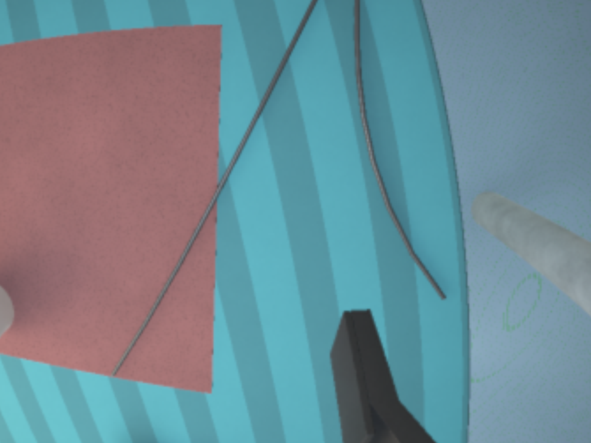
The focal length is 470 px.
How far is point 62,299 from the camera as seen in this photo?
36.0 centimetres

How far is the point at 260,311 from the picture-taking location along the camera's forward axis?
35.0 cm

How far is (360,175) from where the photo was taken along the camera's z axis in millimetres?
324

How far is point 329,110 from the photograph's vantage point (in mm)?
316

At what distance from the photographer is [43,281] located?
14.09 inches

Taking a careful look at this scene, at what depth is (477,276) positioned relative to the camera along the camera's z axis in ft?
3.804

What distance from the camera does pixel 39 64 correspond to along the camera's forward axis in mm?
319

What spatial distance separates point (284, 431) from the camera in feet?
1.219

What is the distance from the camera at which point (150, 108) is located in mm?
323

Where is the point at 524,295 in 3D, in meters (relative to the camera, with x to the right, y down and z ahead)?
(0.620, 0.180, 1.160)

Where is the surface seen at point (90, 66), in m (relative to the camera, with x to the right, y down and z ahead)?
(-0.148, -0.120, 0.318)

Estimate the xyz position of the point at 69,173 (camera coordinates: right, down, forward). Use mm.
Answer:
(-173, -40, 336)

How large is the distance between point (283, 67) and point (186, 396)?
272mm
